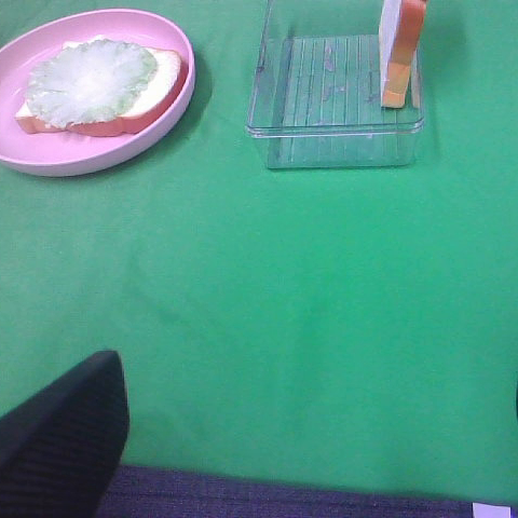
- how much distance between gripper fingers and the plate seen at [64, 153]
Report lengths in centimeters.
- 41.0 centimeters
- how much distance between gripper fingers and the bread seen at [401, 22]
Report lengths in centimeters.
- 33.6 centimeters
